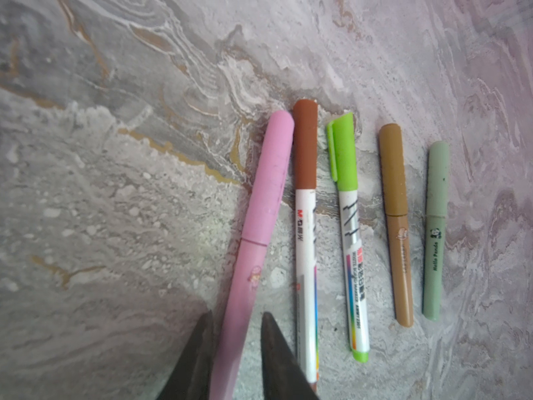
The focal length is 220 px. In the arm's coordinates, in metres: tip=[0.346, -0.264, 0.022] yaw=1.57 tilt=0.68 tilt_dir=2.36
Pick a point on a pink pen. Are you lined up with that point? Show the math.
Pink pen: at (265, 200)
Spot straight below the gripper: (237, 323)
Error right in the image ≈ 0.013 m
Error up in the image ≈ 0.048 m
Image right, in the arm's axes = (cos(yaw), sin(yaw)) = (cos(1.57), sin(1.57)) = (0.001, 1.000)
Image up, in the arm's axes = (-sin(yaw), cos(yaw)) = (-1.000, 0.001)
Move = error right · image right + error up · image up = 0.013 · (0.001, 1.000) + 0.048 · (-1.000, 0.001) = (-0.048, 0.013) m
Target = tip + move = (0.346, -0.264) + (-0.048, 0.013) = (0.298, -0.251) m
Length of the move = √((-0.048)² + 0.013²) = 0.050 m
Lined up (within 0.02 m)? 0.050 ≥ 0.02, so no
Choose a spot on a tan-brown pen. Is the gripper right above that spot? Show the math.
Tan-brown pen: at (391, 150)
Spot straight below the gripper: (237, 323)
Error right in the image ≈ 0.117 m
Error up in the image ≈ 0.078 m
Image right, in the arm's axes = (cos(yaw), sin(yaw)) = (cos(1.57), sin(1.57)) = (0.001, 1.000)
Image up, in the arm's axes = (-sin(yaw), cos(yaw)) = (-1.000, 0.001)
Move = error right · image right + error up · image up = 0.117 · (0.001, 1.000) + 0.078 · (-1.000, 0.001) = (-0.078, 0.117) m
Target = tip + move = (0.346, -0.264) + (-0.078, 0.117) = (0.268, -0.147) m
Length of the move = √((-0.078)² + 0.117²) = 0.141 m
Lined up (within 0.02 m)? 0.141 ≥ 0.02, so no
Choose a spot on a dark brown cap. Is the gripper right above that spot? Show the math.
Dark brown cap: at (304, 110)
Spot straight below the gripper: (237, 323)
Error right in the image ≈ 0.039 m
Error up in the image ≈ 0.091 m
Image right, in the arm's axes = (cos(yaw), sin(yaw)) = (cos(1.57), sin(1.57)) = (0.001, 1.000)
Image up, in the arm's axes = (-sin(yaw), cos(yaw)) = (-1.000, 0.001)
Move = error right · image right + error up · image up = 0.039 · (0.001, 1.000) + 0.091 · (-1.000, 0.001) = (-0.091, 0.039) m
Target = tip + move = (0.346, -0.264) + (-0.091, 0.039) = (0.255, -0.225) m
Length of the move = √((-0.091)² + 0.039²) = 0.099 m
Lined up (within 0.02 m)? 0.099 ≥ 0.02, so no
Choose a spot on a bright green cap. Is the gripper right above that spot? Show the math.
Bright green cap: at (340, 129)
Spot straight below the gripper: (237, 323)
Error right in the image ≈ 0.067 m
Error up in the image ≈ 0.085 m
Image right, in the arm's axes = (cos(yaw), sin(yaw)) = (cos(1.57), sin(1.57)) = (0.001, 1.000)
Image up, in the arm's axes = (-sin(yaw), cos(yaw)) = (-1.000, 0.001)
Move = error right · image right + error up · image up = 0.067 · (0.001, 1.000) + 0.085 · (-1.000, 0.001) = (-0.085, 0.067) m
Target = tip + move = (0.346, -0.264) + (-0.085, 0.067) = (0.261, -0.197) m
Length of the move = √((-0.085)² + 0.067²) = 0.108 m
Lined up (within 0.02 m)? 0.108 ≥ 0.02, so no
